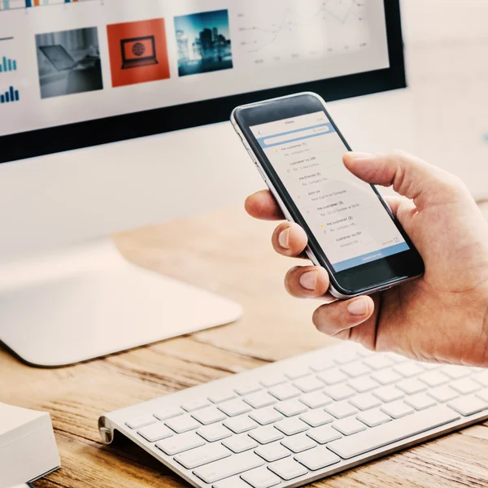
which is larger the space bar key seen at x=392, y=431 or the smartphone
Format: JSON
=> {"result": "smartphone"}
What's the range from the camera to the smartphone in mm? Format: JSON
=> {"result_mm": 818}
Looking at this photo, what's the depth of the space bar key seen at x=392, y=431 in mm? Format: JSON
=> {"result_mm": 746}
